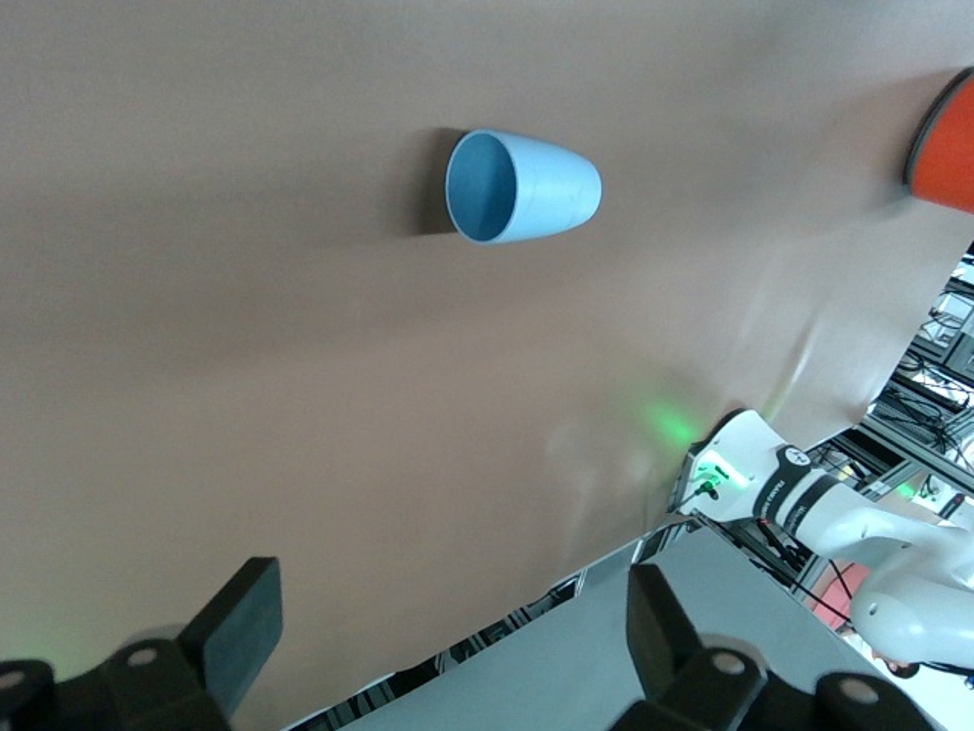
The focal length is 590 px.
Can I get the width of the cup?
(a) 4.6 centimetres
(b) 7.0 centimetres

b

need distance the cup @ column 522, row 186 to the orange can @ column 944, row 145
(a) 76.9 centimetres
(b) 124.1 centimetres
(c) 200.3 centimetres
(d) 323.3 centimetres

a

